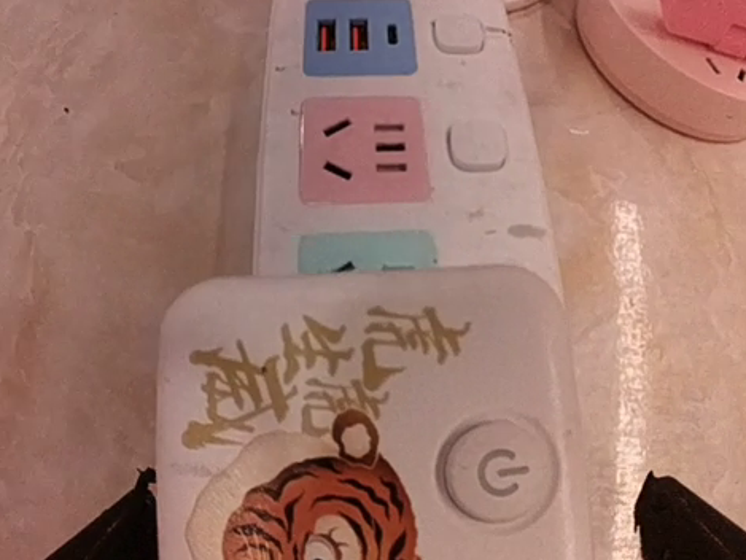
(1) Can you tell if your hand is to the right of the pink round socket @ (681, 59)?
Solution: no
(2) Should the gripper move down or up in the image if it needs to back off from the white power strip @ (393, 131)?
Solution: down
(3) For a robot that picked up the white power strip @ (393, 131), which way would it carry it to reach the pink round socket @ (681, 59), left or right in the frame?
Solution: right
